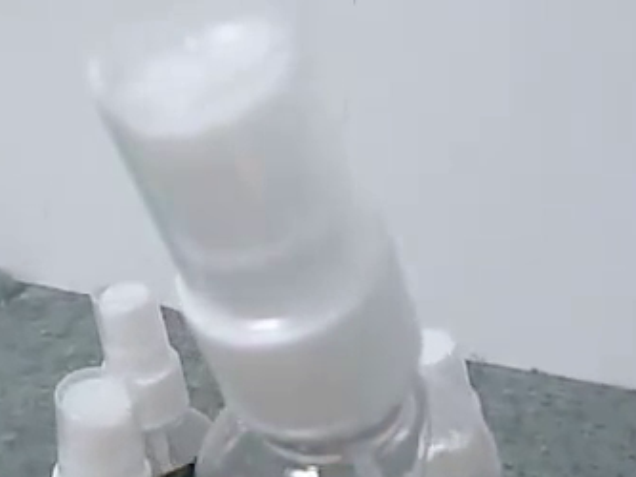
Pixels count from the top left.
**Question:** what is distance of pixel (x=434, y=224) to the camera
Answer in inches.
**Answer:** about 17.5 inches

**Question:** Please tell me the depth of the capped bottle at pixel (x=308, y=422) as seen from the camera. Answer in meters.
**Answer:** about 0.098 meters

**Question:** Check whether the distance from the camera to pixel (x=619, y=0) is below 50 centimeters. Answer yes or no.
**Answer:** yes

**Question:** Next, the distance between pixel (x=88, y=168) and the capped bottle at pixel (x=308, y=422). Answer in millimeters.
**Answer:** about 422 millimeters

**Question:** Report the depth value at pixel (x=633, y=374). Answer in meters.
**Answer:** about 0.440 meters

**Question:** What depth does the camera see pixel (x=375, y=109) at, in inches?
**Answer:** about 16.5 inches

